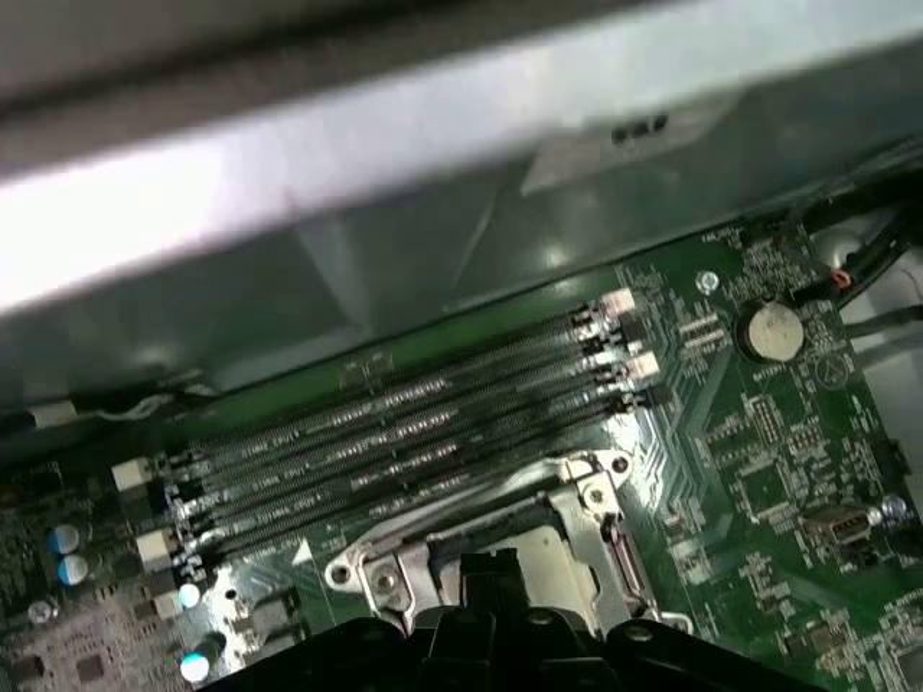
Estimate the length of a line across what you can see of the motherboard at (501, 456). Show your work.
Physical size ~ 27.4 cm
Endpoints: (50, 458), (901, 456)
Size in the image = sqrt((901 - 50)**2 + (458 - 456)**2) = 851 px
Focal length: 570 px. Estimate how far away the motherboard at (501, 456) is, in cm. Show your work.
Distance from the camera = focal length * physical size / size in the image = 570 * 27.4 / 851 = 18.4 cm
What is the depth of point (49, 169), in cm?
3.2
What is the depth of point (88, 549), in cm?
16.5
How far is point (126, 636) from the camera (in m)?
0.165
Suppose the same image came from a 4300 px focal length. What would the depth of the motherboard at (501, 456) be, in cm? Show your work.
Distance from the camera = focal length * physical size / size in the image = 4300 * 27.4 / 851 = 138.4 cm
